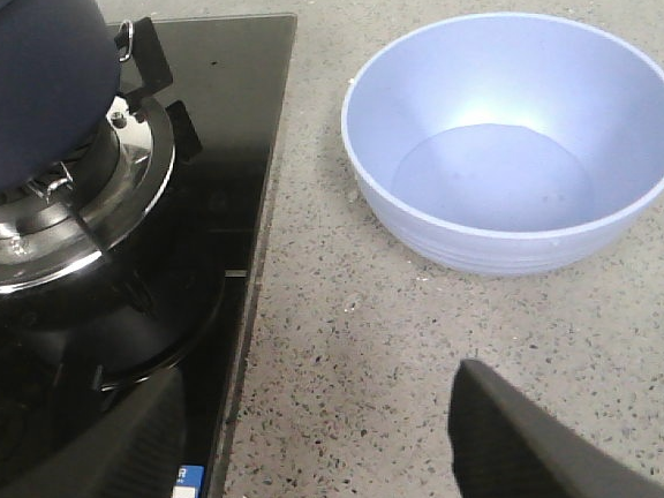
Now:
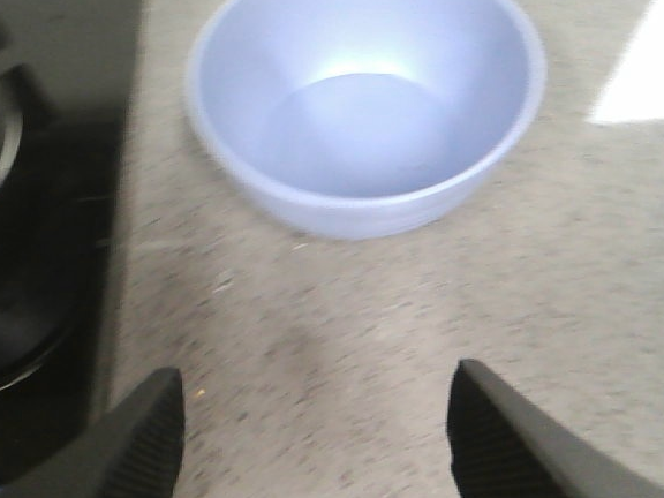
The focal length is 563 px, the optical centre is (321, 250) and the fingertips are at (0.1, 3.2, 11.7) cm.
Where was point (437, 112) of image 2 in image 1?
[569, 165]
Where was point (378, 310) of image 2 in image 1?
[502, 350]
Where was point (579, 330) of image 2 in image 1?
out of view
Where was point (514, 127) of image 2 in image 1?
[659, 184]
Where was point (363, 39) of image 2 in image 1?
[499, 93]
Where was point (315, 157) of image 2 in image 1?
[444, 197]
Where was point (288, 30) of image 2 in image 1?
[429, 81]
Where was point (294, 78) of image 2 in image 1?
[428, 125]
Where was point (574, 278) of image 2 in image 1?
out of view
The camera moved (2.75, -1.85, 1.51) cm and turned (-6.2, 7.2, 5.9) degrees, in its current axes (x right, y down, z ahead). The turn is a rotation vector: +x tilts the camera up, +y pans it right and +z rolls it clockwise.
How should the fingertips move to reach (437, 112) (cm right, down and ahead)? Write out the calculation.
In image 1: (569, 165)
Lens distortion: small
Without the rotation = (569, 165) rotated by (6.2, -7.2, -5.9) degrees = (481, 86)
Disparity in x = 481 - 437 = 44 px
Pixels from centre = 481 - 321 = 160 px
Depth = (focal length · move right - pixels from centre · move ahead) / disparity = (563 · 2.75 - 160 · 1.51) / 44 = (1548.25 - 241.6) / 44 = 1306.65 / 44 = 29.7 cm
Right of the camera = (x - centre x) · depth / focal length = (437 - 321) · 29.7 / 563 = 6.1 cm
Down from the camera = (y - centre y) · depth / focal length = (112 - 250) · 29.7 / 563 = -7.3 cm
From the fingertips = (right, down, depth) - fingertips = (6.1, -7.3, 29.7) - (0.1, 3.2, 11.7) = (6.0, -10.5, 18.0) cm
Between the fingers? no
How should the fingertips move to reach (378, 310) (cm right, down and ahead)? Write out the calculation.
In image 1: (502, 350)
Lens distortion: small
Without the rotation = (502, 350) rotated by (6.2, -7.2, -5.9) degrees = (431, 271)
Disparity in x = 431 - 378 = 53 px
Pixels from centre = 431 - 321 = 110 px
Depth = (focal length · move right - pixels from centre · move ahead) / disparity = (563 · 2.75 - 110 · 1.51) / 53 = (1548.25 - 166.1) / 53 = 1382.15 / 53 = 26.1 cm
Right of the camera = (x - centre x) · depth / focal length = (378 - 321) · 26.1 / 563 = 2.6 cm
Down from the camera = (y - centre y) · depth / focal length = (310 - 250) · 26.1 / 563 = 2.8 cm
From the fingertips = (right, down, depth) - fingertips = (2.6, 2.8, 26.1) - (0.1, 3.2, 11.7) = (2.5, -0.4, 14.4) cm
Between the fingers? no
